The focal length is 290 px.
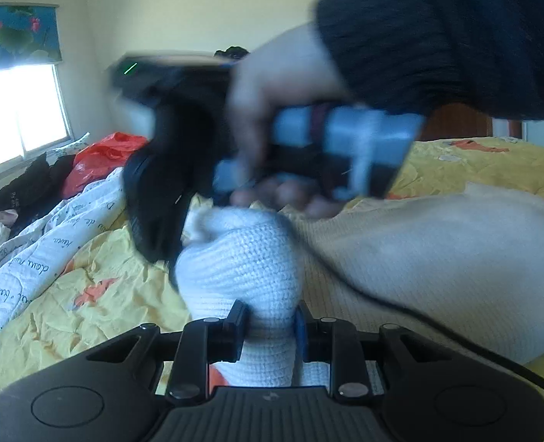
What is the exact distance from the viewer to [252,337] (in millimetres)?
122

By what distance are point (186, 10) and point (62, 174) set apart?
1.958 meters

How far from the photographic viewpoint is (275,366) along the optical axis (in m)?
0.121

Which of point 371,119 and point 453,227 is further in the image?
point 453,227

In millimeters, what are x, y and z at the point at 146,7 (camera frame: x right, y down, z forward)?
(-1124, -1971, 1884)

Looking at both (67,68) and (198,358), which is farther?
(67,68)

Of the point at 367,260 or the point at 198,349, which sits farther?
the point at 367,260

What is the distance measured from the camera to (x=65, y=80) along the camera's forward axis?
1825 mm

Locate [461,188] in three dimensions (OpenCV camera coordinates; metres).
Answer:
(0.277, -0.052, 0.353)

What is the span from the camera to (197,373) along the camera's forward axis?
0.214 feet

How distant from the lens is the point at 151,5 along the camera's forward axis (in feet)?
6.146

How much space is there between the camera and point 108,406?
46 millimetres

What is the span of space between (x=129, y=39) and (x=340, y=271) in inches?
113.40

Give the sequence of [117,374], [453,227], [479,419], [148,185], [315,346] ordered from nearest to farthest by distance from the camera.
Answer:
[479,419], [117,374], [315,346], [148,185], [453,227]

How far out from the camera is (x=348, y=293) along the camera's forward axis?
0.211m

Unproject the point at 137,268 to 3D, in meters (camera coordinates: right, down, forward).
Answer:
(-0.170, 0.059, 0.332)

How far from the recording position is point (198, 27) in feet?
6.399

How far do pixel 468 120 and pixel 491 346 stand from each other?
244.2 centimetres

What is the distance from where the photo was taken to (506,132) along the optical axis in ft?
5.618

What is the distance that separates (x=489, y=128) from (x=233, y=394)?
2.698 metres

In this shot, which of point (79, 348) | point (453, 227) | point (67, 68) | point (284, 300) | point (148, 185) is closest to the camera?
point (284, 300)

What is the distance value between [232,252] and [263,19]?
236.8 cm

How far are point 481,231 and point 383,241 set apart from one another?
11.1cm
